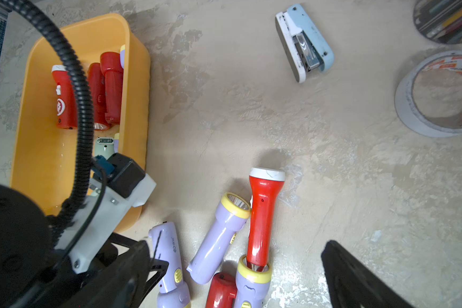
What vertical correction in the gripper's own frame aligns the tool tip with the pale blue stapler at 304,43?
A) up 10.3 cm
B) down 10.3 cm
A) up 10.3 cm

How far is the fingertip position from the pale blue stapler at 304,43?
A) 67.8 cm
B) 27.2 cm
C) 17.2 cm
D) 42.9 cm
B) 27.2 cm

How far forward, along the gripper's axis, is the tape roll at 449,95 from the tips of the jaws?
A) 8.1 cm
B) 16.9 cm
B) 16.9 cm

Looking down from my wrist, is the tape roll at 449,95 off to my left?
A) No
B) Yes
A) No

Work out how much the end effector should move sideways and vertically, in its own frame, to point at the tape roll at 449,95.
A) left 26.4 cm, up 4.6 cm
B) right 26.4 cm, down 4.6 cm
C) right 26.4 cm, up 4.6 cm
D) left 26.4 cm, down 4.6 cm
C) right 26.4 cm, up 4.6 cm

